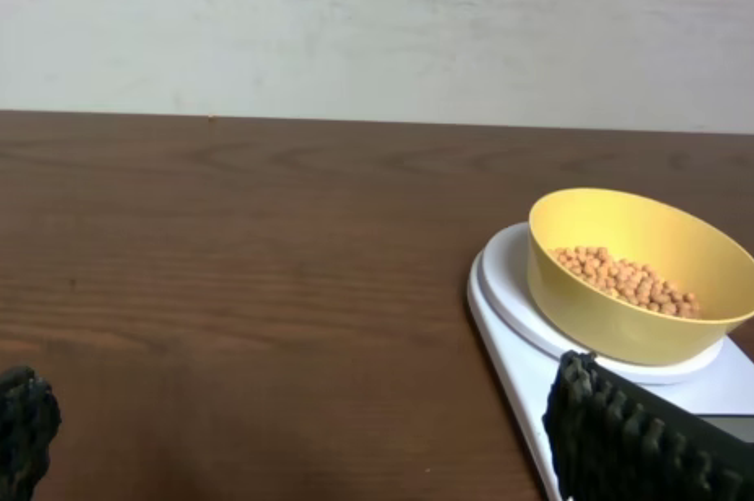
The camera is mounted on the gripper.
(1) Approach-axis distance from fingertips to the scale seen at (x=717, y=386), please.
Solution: 14.6 cm
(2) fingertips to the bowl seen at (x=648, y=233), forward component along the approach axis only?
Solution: 22.4 cm
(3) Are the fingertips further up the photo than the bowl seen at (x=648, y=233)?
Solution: no
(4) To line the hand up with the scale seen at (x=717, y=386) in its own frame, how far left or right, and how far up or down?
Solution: right: 22.8 cm; down: 14.2 cm
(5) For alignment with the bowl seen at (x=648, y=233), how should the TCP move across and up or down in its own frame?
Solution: right: 22.0 cm; down: 8.9 cm
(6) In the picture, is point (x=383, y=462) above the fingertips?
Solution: no
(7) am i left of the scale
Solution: yes
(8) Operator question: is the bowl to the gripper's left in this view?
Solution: no
